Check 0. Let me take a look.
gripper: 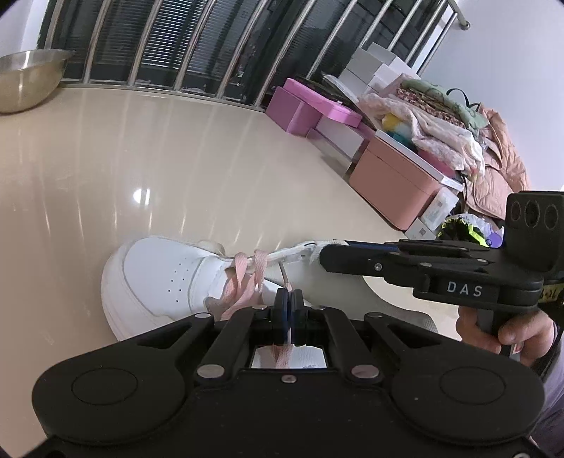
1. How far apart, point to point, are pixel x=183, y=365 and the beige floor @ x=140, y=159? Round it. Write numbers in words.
Thirty-four centimetres.
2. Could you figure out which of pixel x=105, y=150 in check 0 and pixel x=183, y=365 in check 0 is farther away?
Pixel x=105, y=150 in check 0.
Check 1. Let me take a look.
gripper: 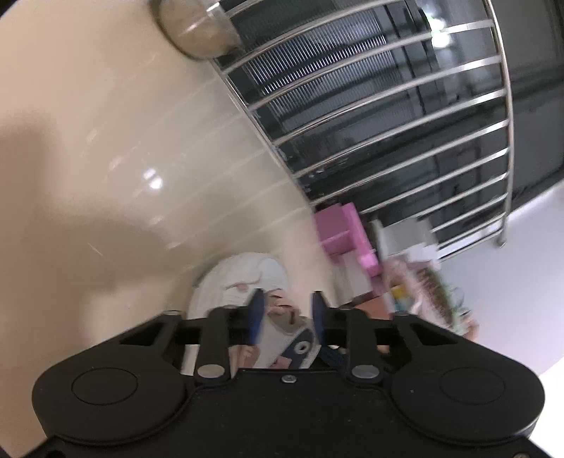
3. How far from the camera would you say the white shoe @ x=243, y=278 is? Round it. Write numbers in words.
Twenty-one centimetres.
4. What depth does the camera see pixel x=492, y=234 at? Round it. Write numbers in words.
One hundred eight centimetres.
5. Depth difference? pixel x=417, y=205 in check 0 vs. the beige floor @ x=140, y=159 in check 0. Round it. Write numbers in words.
Sixteen centimetres.
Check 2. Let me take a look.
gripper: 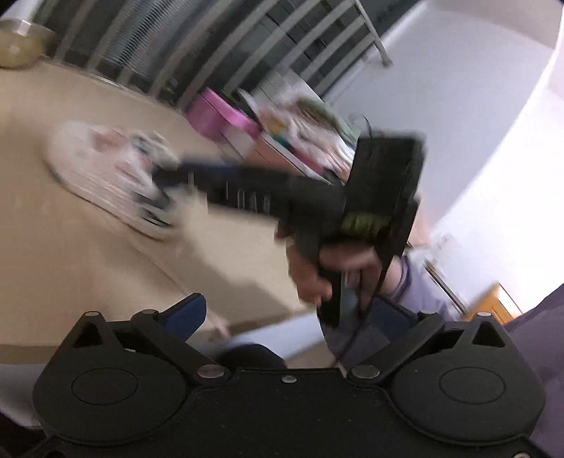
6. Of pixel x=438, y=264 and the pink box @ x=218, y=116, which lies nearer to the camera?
The pink box @ x=218, y=116.
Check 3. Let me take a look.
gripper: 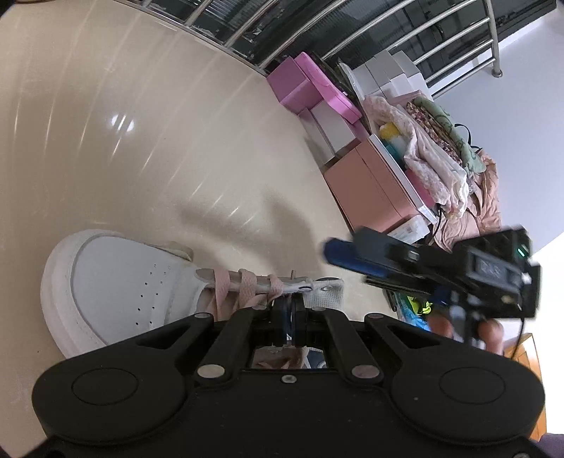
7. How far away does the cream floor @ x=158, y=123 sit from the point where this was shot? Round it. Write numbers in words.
Twenty-six centimetres.
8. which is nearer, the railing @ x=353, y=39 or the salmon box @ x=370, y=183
The salmon box.
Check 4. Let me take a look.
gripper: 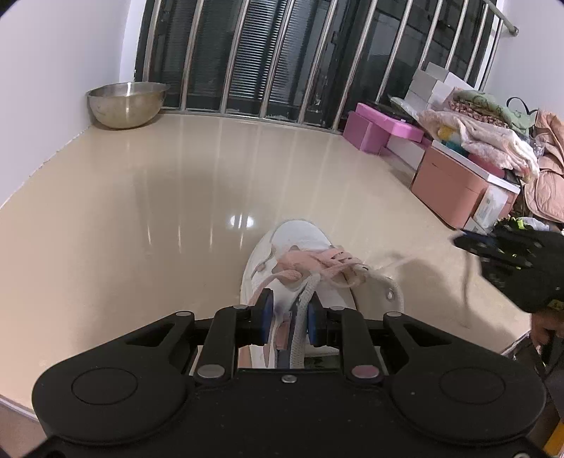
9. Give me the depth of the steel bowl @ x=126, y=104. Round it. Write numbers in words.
Forty-eight centimetres.
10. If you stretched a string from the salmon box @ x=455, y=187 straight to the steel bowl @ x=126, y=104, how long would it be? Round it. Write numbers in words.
Seventy-seven centimetres.
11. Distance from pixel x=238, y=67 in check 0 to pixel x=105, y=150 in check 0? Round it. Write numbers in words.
Fifty-four centimetres.
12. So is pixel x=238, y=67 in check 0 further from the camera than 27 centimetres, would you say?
Yes.
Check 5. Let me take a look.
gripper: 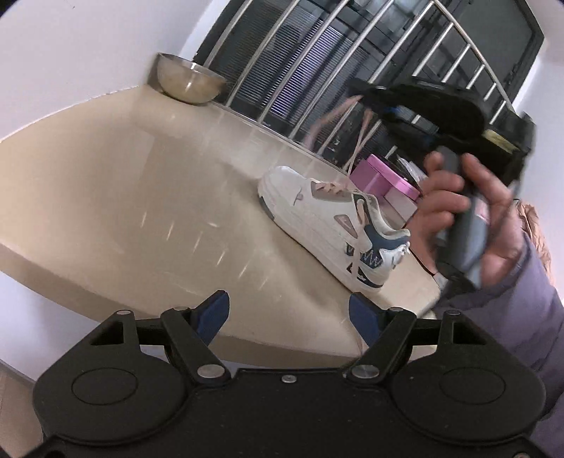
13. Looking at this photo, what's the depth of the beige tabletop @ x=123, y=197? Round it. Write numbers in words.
Twenty-three centimetres.
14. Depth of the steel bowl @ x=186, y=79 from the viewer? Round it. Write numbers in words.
Fifty-five centimetres.
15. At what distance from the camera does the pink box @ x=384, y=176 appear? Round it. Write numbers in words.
Eighty-six centimetres.
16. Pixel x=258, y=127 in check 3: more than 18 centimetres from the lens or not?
Yes.
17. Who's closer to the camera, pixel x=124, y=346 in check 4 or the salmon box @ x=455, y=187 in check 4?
Pixel x=124, y=346 in check 4.
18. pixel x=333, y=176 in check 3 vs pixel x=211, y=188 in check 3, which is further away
Pixel x=333, y=176 in check 3.
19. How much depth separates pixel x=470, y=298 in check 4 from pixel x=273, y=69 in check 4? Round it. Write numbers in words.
Thirty-eight centimetres.
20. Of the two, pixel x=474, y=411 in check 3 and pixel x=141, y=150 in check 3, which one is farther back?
Pixel x=141, y=150 in check 3.
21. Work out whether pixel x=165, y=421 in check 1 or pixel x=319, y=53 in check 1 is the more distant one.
Pixel x=319, y=53 in check 1.
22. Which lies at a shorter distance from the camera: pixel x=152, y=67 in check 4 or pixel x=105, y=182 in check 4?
Pixel x=105, y=182 in check 4.
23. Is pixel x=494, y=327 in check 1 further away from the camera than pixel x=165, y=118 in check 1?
Yes.
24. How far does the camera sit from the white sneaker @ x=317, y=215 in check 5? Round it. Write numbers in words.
Thirty-four centimetres.
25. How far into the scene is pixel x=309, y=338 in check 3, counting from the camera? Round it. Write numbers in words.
Ten centimetres.
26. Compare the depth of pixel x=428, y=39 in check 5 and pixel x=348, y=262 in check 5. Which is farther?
Pixel x=428, y=39 in check 5.
